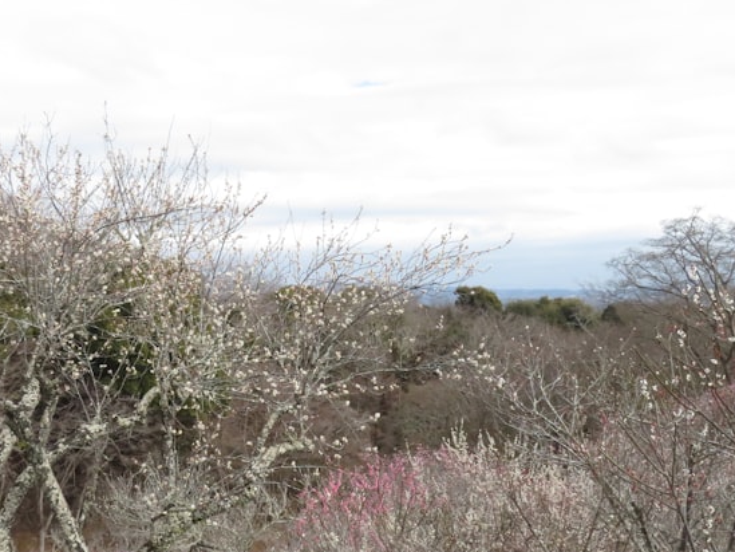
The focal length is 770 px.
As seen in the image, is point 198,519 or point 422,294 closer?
point 198,519

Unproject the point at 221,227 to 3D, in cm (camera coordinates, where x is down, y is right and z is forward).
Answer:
(-55, -167, 865)

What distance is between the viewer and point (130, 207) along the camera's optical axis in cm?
822

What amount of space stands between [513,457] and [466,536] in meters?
1.60

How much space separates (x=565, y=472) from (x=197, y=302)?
7982 mm

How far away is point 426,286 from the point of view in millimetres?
8253

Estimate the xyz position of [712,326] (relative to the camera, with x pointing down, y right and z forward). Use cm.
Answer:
(31, 206, 493)

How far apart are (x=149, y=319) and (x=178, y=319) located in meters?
0.41

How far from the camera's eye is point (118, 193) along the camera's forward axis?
322 inches

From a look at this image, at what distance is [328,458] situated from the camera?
9418 mm

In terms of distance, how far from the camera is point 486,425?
24.2 metres

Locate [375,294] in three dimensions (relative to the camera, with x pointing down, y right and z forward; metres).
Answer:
(0.20, 0.06, 8.27)

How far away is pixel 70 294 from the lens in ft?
24.4

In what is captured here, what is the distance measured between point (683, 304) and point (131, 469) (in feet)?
55.5

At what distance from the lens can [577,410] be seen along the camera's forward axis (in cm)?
657

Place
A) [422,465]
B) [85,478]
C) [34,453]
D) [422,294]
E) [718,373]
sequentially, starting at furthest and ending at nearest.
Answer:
[85,478]
[422,465]
[422,294]
[34,453]
[718,373]

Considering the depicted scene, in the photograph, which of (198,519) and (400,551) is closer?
(198,519)

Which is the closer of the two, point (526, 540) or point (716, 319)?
point (716, 319)

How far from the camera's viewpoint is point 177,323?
312 inches

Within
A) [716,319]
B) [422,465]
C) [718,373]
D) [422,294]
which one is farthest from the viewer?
[422,465]

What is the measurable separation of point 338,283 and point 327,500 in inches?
198

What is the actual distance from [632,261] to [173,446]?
100 ft

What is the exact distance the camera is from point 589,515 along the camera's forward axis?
1203cm
